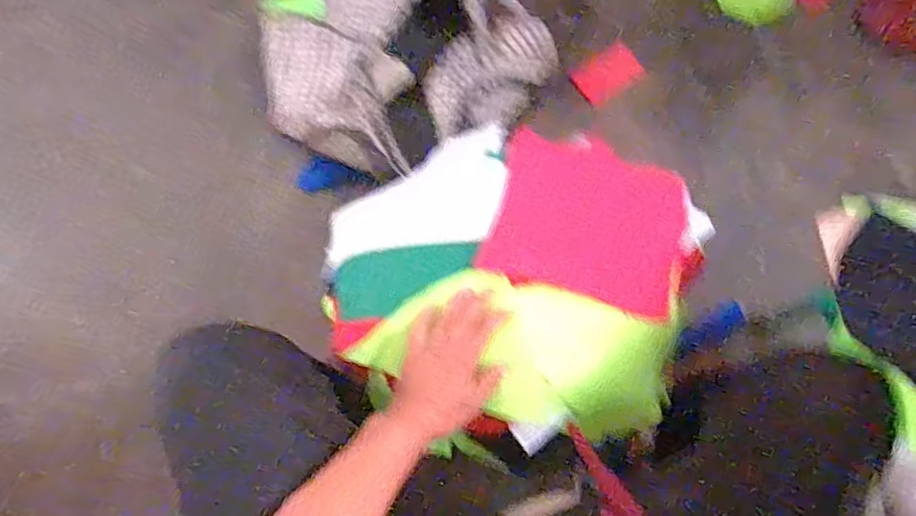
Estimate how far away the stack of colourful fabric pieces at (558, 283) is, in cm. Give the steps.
Opposite edges: (323, 261), (702, 261)
True size ≈ 41.9 cm
Apparent size = 702 − 323 = 379 px
Focal length ≈ 590 px
Distance = focal length × true size / apparent size = 590 × 41.9 / 379 = 65.2 cm
